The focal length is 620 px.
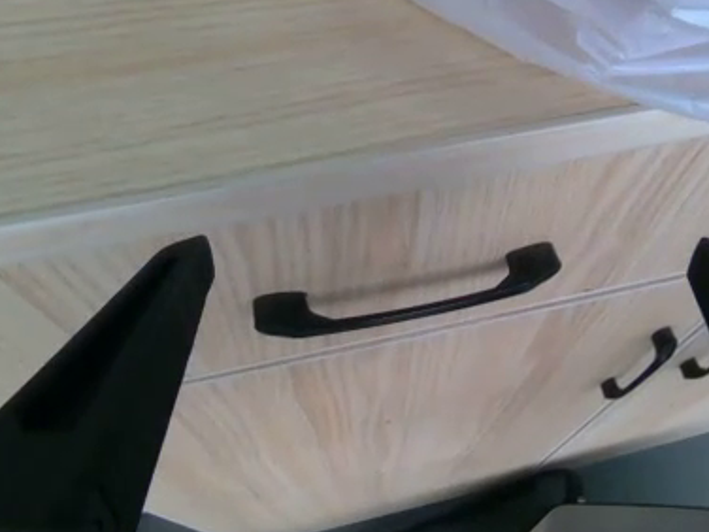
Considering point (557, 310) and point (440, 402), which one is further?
point (440, 402)

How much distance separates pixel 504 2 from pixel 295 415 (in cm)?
28.3

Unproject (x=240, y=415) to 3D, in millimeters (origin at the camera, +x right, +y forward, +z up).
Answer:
(-63, 361, -85)

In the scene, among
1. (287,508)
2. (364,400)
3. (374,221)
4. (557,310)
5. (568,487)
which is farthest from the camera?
(568,487)

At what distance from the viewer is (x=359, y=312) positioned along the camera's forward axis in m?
0.272

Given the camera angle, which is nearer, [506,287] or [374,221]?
[374,221]

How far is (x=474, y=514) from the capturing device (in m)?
0.904

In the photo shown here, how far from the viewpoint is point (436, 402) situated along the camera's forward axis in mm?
429

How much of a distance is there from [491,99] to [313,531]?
812mm

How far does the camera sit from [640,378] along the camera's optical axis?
0.444m

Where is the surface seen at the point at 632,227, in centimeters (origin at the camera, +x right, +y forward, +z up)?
(11.8, 25.5, 1.6)

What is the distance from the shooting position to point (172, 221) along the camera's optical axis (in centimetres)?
18.7

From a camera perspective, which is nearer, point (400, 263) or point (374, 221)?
point (374, 221)

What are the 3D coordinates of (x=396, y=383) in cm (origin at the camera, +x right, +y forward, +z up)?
(2.6, 36.9, -7.0)

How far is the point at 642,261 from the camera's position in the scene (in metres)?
0.288

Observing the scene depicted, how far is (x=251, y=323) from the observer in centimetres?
26.2

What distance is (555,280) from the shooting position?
28.7 centimetres

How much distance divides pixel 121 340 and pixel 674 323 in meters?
0.379

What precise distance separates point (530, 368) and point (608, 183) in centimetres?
21.7

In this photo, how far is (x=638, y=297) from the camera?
331mm

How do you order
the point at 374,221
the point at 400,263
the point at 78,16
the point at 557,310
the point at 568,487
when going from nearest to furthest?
the point at 78,16, the point at 374,221, the point at 400,263, the point at 557,310, the point at 568,487

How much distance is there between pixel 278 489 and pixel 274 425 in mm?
206

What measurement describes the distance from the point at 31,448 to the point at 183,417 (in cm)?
27.5
